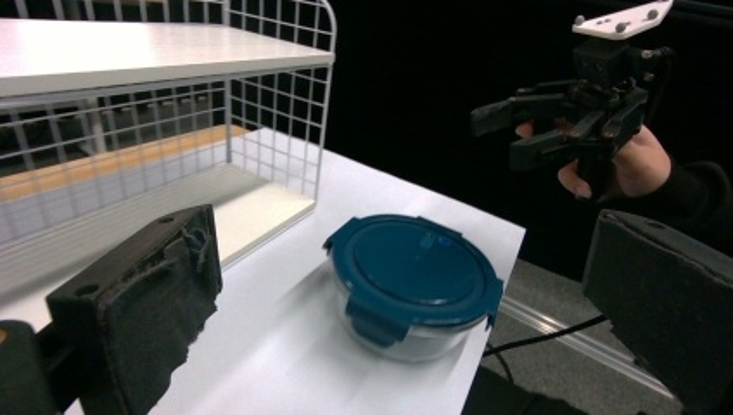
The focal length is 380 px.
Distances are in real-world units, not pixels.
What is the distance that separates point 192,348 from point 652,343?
30.5 centimetres

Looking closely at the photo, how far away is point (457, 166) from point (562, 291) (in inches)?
24.30

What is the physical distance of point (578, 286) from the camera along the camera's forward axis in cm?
143.0

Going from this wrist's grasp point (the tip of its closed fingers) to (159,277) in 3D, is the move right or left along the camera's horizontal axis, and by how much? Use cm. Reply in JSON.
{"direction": "left", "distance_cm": 4.7}

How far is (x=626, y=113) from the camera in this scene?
11.63 inches

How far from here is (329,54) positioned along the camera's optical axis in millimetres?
394

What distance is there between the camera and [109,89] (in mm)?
215

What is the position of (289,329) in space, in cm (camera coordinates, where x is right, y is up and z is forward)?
(-6.7, -10.6, 32.6)

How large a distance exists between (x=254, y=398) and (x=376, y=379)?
9.3 cm

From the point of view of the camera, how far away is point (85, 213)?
388 mm

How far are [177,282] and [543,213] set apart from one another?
1.381m

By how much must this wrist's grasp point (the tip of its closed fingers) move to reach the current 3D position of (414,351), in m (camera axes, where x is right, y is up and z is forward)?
(0.028, -0.108, 0.186)

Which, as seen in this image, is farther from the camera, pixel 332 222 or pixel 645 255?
pixel 332 222

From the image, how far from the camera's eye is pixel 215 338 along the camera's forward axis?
1.001 feet

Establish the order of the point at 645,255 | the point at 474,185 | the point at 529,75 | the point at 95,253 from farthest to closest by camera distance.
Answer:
the point at 474,185
the point at 529,75
the point at 95,253
the point at 645,255

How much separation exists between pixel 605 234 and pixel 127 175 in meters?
0.547

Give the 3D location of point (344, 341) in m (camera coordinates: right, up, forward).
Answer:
(-0.019, -0.116, 0.325)

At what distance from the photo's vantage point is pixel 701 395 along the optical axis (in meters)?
0.062

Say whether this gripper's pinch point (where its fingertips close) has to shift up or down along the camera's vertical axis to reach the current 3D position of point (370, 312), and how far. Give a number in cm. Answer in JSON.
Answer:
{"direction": "down", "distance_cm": 6.8}

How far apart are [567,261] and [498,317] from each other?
1.146 ft

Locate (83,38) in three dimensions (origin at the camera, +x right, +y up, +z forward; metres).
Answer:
(-0.208, 0.124, 0.274)

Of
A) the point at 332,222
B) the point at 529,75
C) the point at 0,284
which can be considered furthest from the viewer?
the point at 529,75

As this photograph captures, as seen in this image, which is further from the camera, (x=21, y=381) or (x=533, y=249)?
(x=533, y=249)

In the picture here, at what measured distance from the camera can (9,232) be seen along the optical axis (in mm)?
361

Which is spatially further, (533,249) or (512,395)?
(533,249)

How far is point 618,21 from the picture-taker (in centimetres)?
31.1

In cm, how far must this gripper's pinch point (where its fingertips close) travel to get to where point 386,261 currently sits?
20.9
